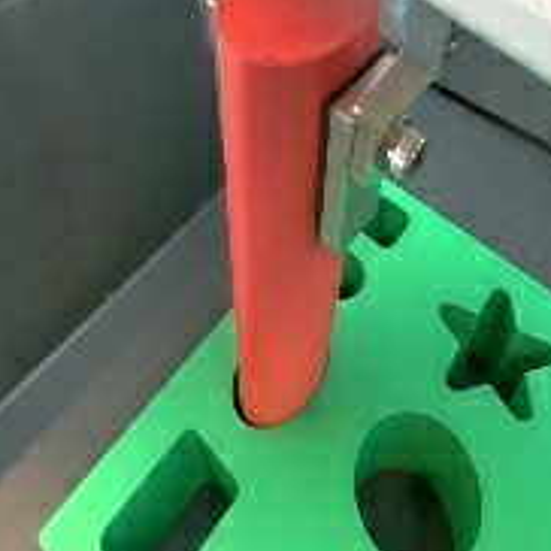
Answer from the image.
Is the surface at (22, 455) in excess of 70 centimeters from the lens?
a. No b. Yes
Answer:
a. No
I want to know how far the surface at (491, 101) is from the surface at (86, 316).
a. 17 centimeters b. 33 centimeters
Answer:
b. 33 centimeters
So how far away from us is the surface at (146, 386) in this picture?
a. 28 centimeters b. 40 centimeters c. 20 centimeters
Answer:
a. 28 centimeters
Where along the depth axis is the surface at (249, 201), counting from the camera?
a. 119 centimeters b. 57 centimeters c. 13 centimeters d. 27 centimeters
Answer:
c. 13 centimeters
is the surface at (349, 367) behind the surface at (28, 280) depth-wise
a. No b. Yes
Answer:
a. No
